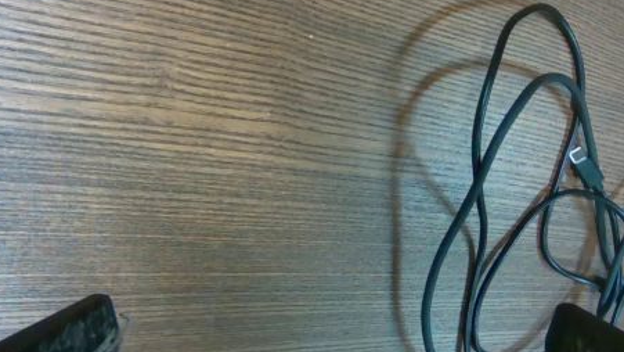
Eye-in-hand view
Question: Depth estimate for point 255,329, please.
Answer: 19.1 cm.

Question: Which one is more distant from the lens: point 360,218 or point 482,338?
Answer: Point 482,338.

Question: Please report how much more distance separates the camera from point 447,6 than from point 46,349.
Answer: 10.8 cm.

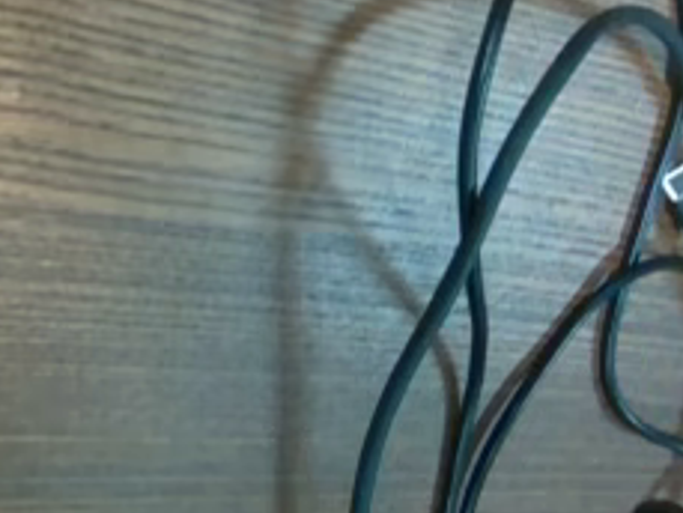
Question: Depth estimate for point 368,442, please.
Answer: 22.4 cm.

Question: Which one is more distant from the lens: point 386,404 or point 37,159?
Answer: Point 386,404.

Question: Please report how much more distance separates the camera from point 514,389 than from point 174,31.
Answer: 7.6 cm.

